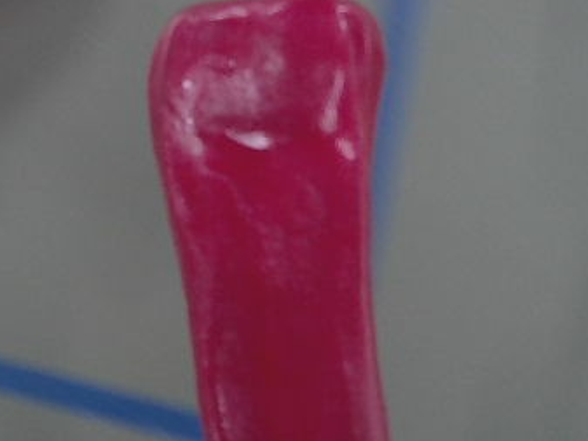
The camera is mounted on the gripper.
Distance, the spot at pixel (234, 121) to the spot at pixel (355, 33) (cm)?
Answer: My estimate is 2.4 cm.
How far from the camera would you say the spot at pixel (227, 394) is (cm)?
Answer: The spot at pixel (227, 394) sits about 13.6 cm away.
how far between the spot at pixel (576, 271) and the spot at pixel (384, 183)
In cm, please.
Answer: I get 6.8 cm.
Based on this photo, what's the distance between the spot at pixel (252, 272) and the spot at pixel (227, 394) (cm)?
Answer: roughly 2.1 cm
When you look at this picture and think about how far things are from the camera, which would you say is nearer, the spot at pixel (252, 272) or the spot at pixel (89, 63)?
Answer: The spot at pixel (252, 272) sits closer.
